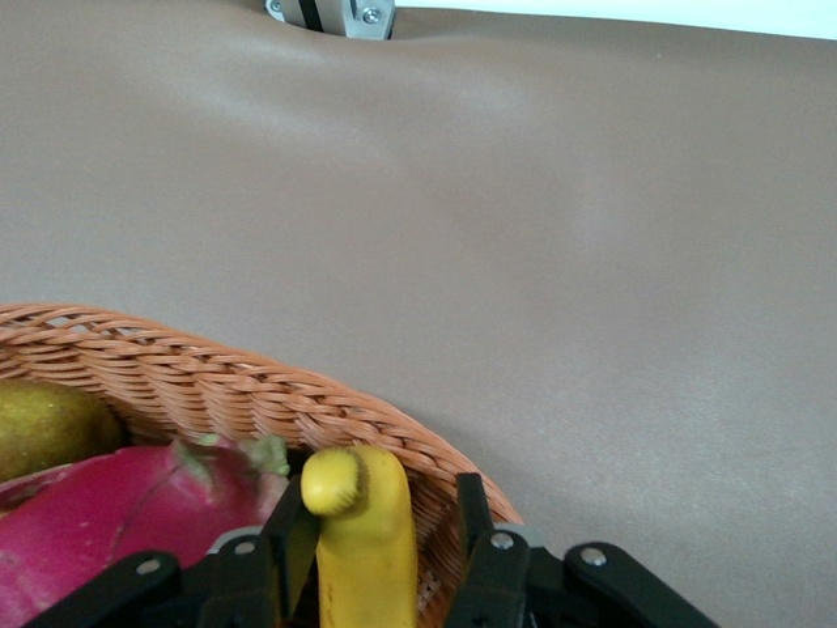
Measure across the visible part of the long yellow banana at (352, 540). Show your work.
Physical size ≈ 3.0 cm
Edges: (318, 545), (414, 532)
Apparent size = √((414 − 318)² + (545 − 532)²) = 97 px
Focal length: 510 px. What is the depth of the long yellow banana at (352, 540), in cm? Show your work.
Distance = focal length × physical size / apparent size = 510 × 3.0 / 97 = 15.8 cm
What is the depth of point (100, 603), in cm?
9.6
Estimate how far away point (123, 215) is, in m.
0.291
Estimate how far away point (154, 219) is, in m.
0.290
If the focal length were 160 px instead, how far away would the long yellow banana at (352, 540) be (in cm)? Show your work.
Distance = focal length × physical size / apparent size = 160 × 3.0 / 97 = 4.9 cm
